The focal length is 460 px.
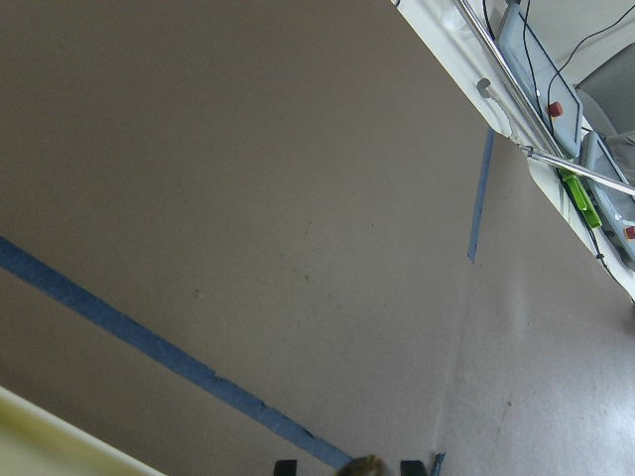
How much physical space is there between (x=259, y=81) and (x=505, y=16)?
77.2 centimetres

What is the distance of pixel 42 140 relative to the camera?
0.653ft

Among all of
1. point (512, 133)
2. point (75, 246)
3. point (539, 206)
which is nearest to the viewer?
point (75, 246)

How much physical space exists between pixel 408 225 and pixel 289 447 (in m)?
0.19

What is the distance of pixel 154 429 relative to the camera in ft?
0.64

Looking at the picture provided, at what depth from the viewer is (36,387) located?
0.17m

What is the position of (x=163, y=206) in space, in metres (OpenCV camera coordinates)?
(-0.076, -0.017, 0.227)

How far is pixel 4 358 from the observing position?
0.550 ft

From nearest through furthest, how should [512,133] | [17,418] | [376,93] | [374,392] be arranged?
[17,418]
[374,392]
[376,93]
[512,133]

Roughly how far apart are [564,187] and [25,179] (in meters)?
0.94

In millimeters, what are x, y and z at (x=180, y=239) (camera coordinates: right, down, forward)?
(-68, -1, 227)

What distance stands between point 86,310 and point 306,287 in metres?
0.12

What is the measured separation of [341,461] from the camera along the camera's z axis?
9.86 inches

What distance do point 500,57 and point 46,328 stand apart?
833mm

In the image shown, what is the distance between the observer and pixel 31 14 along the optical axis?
0.696 ft

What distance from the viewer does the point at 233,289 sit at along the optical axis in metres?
0.24

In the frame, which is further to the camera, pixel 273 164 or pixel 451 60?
pixel 451 60

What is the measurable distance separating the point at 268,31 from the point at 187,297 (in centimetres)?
19.8

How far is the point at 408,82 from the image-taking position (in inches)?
16.61

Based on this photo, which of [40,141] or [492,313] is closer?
[40,141]

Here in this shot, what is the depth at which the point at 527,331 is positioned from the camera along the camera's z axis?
42.8 cm

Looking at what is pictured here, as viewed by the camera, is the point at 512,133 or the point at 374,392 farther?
the point at 512,133

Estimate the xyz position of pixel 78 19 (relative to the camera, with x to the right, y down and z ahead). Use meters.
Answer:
(-0.118, -0.109, 0.227)
